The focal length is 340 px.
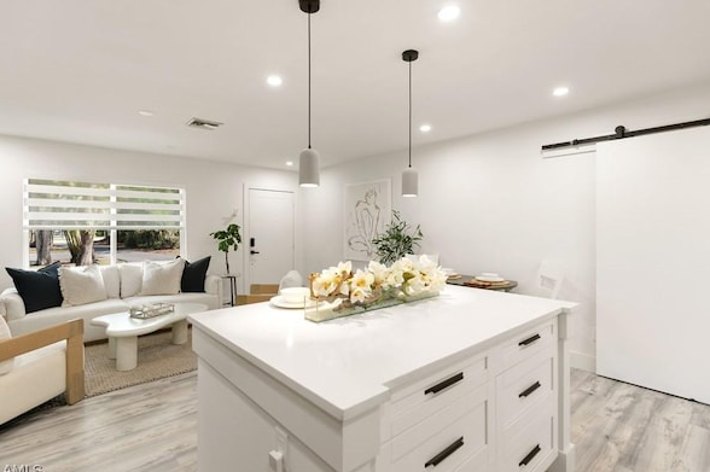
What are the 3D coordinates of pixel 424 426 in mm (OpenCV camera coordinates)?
(226, 625, 1151)

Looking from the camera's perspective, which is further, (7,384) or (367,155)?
(367,155)

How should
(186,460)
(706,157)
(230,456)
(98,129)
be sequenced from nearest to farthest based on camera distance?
(230,456) < (186,460) < (706,157) < (98,129)

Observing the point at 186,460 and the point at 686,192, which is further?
the point at 686,192

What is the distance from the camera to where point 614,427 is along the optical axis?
2376 mm

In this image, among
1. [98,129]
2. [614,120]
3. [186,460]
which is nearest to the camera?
[186,460]

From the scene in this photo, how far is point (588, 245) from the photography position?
332cm

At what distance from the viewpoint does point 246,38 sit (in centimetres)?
200

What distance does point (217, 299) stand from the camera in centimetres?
484

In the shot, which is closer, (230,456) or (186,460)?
(230,456)

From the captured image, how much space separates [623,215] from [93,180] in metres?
6.02

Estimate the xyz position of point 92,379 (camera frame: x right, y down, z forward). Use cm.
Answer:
(-233, 127, 300)

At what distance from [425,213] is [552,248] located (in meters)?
1.60

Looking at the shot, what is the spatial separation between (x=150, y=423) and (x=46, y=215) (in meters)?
3.48

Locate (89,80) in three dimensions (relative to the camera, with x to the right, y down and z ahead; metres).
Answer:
(-1.99, -1.17, 2.49)

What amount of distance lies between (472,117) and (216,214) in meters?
4.17

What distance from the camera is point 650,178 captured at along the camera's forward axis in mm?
2912

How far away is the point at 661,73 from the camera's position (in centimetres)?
255

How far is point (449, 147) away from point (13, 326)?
518 cm

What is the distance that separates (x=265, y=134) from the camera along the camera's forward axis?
404 cm

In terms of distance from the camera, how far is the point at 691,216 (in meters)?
2.74

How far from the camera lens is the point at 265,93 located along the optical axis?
111 inches

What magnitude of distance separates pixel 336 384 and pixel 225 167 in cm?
544
